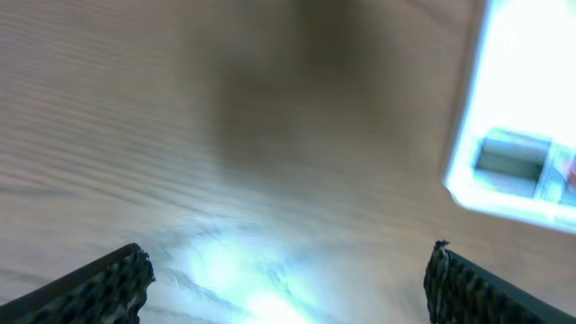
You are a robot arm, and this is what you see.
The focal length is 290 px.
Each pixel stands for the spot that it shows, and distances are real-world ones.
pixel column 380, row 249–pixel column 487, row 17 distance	0.200 metres
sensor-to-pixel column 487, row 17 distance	0.227 metres
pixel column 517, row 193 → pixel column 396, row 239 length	0.095 metres
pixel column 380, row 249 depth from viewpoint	0.226 metres
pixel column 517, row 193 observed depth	0.217 metres
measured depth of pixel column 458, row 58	0.227 metres
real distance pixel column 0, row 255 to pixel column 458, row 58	0.367 metres
